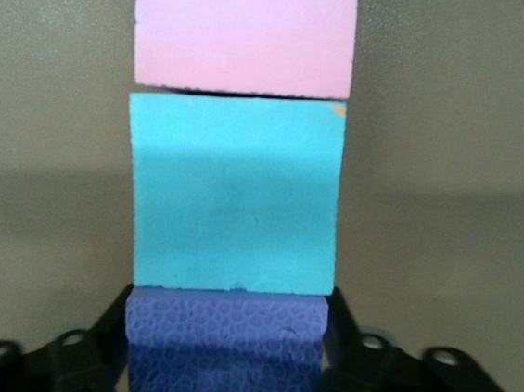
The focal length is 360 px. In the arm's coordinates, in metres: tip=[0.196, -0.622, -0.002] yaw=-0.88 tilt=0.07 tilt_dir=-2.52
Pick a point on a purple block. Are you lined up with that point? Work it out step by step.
Purple block: pixel (196, 340)
Spot straight below the gripper: (234, 301)
Gap right in the picture ≈ -0.007 m
Gap up in the picture ≈ 0.021 m, ignoring height (the point only appears below the landing spot because of the viewpoint)
Picture right, in the arm's axes = (cos(yaw), sin(yaw)) = (cos(-0.88), sin(-0.88)) = (0.637, -0.771)
Picture up, in the arm's axes = (-sin(yaw), cos(yaw)) = (0.771, 0.637)
Move = gap right × picture right + gap up × picture up = -0.007 × (0.637, -0.771) + 0.021 × (0.771, 0.637) = (0.012, 0.019) m
Target = tip + move = (0.196, -0.622) + (0.012, 0.019) = (0.208, -0.603) m
Distance to move = √(0.012² + 0.019²) = 0.022 m
Lined up (within 0.02 m)? 0.022 ≥ 0.02, so no
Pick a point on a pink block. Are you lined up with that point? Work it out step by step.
Pink block: pixel (251, 20)
Spot straight below the gripper: (234, 301)
Gap right in the picture ≈ 0.012 m
Gap up in the picture ≈ 0.112 m
Picture right, in the arm's axes = (cos(yaw), sin(yaw)) = (cos(-0.88), sin(-0.88)) = (0.637, -0.771)
Picture up, in the arm's axes = (-sin(yaw), cos(yaw)) = (0.771, 0.637)
Move = gap right × picture right + gap up × picture up = 0.012 × (0.637, -0.771) + 0.112 × (0.771, 0.637) = (0.094, 0.062) m
Target = tip + move = (0.196, -0.622) + (0.094, 0.062) = (0.290, -0.560) m
Distance to move = √(0.094² + 0.062²) = 0.113 m
Lined up (within 0.02 m)? 0.113 ≥ 0.02, so no
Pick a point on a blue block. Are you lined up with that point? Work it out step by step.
Blue block: pixel (237, 174)
Spot straight below the gripper: (234, 301)
Gap right in the picture ≈ 0.007 m
Gap up in the picture ≈ 0.071 m
Picture right, in the arm's axes = (cos(yaw), sin(yaw)) = (cos(-0.88), sin(-0.88)) = (0.637, -0.771)
Picture up, in the arm's axes = (-sin(yaw), cos(yaw)) = (0.771, 0.637)
Move = gap right × picture right + gap up × picture up = 0.007 × (0.637, -0.771) + 0.071 × (0.771, 0.637) = (0.059, 0.040) m
Target = tip + move = (0.196, -0.622) + (0.059, 0.040) = (0.255, -0.582) m
Distance to move = √(0.059² + 0.040²) = 0.071 m
Lined up (within 0.02 m)? 0.071 ≥ 0.02, so no
